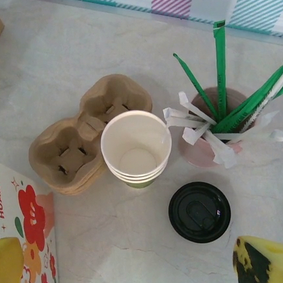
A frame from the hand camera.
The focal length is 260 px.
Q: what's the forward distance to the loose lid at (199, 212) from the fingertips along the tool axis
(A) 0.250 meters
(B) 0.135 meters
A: A
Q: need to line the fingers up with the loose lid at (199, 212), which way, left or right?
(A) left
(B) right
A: B
